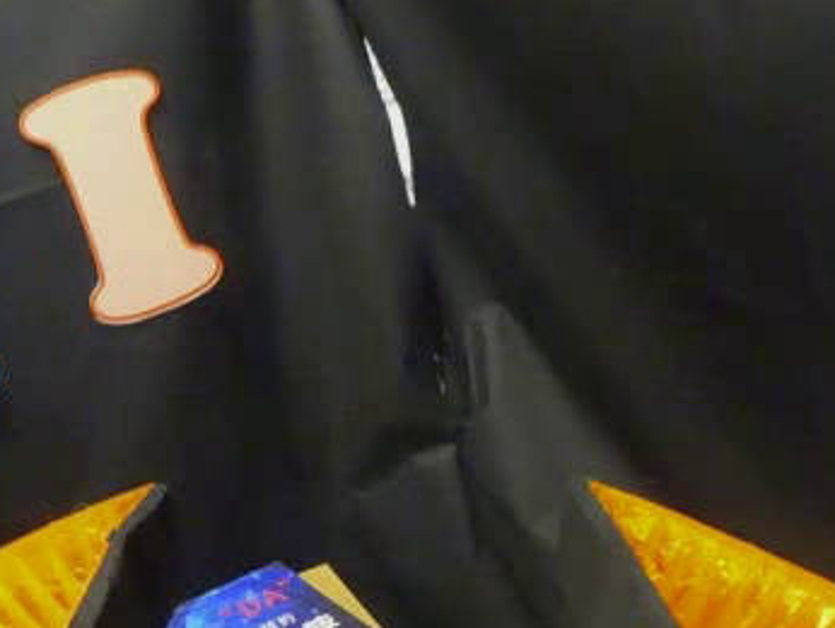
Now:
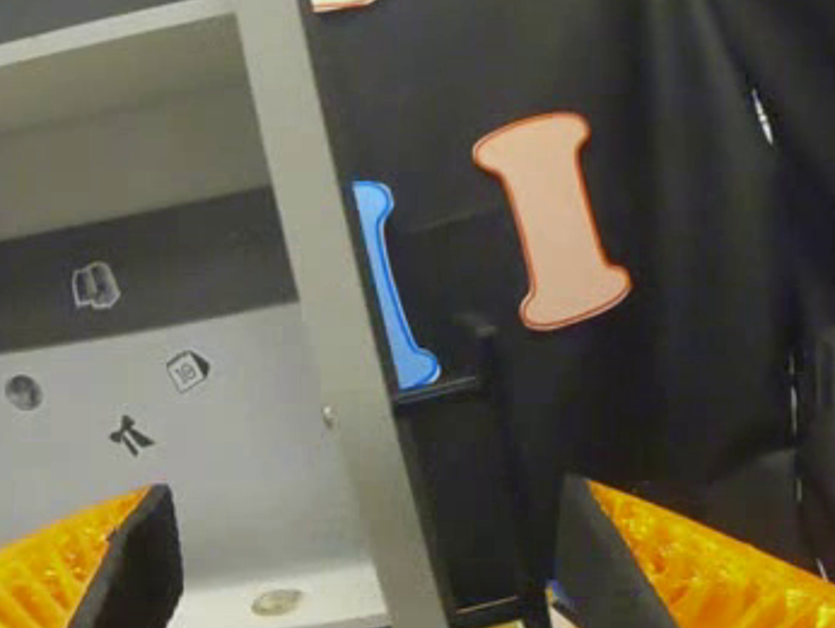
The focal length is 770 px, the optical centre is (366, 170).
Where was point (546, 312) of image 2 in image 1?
[121, 304]
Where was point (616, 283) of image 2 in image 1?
[204, 266]
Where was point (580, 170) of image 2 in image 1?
[149, 135]
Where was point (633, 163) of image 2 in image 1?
[226, 124]
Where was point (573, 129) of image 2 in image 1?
[139, 88]
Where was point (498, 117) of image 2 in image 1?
[51, 80]
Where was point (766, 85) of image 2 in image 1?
[372, 23]
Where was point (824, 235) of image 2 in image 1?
[450, 199]
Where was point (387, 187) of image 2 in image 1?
out of view
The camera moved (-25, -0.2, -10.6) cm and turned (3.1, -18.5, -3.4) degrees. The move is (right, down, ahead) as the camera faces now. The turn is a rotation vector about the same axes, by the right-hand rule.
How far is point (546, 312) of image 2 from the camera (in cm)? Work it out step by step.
Match in image 1: (121, 304)
Lens distortion: too large to triangulate
Estimated depth ≈ 101.1 cm
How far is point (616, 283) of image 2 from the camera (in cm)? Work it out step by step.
Match in image 1: (204, 266)
Lens distortion: too large to triangulate
Estimated depth ≈ 103.4 cm
